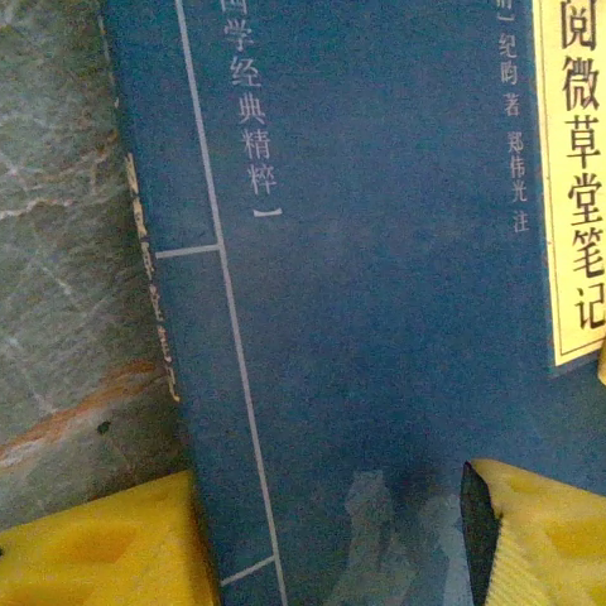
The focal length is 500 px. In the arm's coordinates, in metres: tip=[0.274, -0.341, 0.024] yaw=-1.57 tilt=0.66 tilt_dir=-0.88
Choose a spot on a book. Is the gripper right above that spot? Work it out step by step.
Book: pixel (395, 195)
Spot straight below the gripper: (349, 487)
Gap right in the picture ≈ 0.010 m
Gap up in the picture ≈ 0.055 m
Picture right, in the arm's axes = (cos(yaw), sin(yaw)) = (cos(-1.57), sin(-1.57)) = (0.001, -1.000)
Picture up, in the arm's axes = (-sin(yaw), cos(yaw)) = (1.000, 0.001)
Move = gap right × picture right + gap up × picture up = 0.010 × (0.001, -1.000) + 0.055 × (1.000, 0.001) = (0.055, -0.010) m
New position = tip + move = (0.274, -0.341) + (0.055, -0.010) = (0.329, -0.351) m
Length of the move = √(0.055² + (-0.010)²) = 0.056 m
Lined up (within 0.02 m)? 0.056 ≥ 0.02, so no
